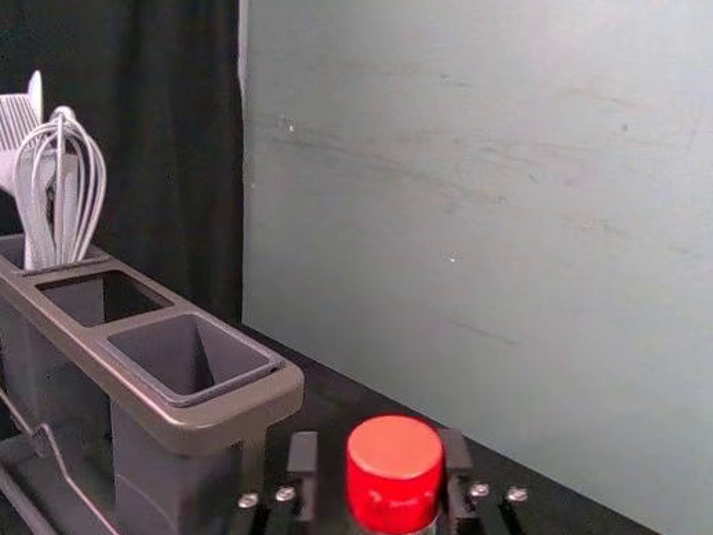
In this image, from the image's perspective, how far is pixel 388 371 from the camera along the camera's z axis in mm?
895

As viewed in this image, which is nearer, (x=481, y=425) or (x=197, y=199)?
(x=481, y=425)

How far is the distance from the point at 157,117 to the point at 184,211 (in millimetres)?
172

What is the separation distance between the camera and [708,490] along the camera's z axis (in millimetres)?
647

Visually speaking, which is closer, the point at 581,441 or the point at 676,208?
the point at 676,208

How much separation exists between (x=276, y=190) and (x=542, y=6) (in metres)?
0.512

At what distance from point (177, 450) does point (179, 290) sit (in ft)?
2.884

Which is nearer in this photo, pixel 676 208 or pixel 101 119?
pixel 676 208

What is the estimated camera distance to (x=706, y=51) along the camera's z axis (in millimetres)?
550

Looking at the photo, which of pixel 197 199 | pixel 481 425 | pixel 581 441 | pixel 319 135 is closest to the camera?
pixel 581 441

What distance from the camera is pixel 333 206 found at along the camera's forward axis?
34.81 inches

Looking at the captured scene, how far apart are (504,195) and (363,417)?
1.224ft

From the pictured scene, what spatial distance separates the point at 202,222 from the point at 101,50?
1.075ft

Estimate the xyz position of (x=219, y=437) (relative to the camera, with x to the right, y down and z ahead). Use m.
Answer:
(-0.048, 0.060, 0.190)

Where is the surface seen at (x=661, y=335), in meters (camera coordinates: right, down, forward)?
(0.352, 0.079, 0.637)

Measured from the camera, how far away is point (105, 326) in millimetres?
237

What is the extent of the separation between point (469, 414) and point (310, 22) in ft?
2.122

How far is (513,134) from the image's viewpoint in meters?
0.684

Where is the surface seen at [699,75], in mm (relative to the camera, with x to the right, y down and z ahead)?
(352, -198, 558)

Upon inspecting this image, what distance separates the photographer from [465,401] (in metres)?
0.820

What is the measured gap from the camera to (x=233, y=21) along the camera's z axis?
893mm

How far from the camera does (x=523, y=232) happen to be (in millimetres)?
707

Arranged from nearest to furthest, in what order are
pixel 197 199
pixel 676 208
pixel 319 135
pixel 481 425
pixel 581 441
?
pixel 676 208
pixel 581 441
pixel 481 425
pixel 319 135
pixel 197 199
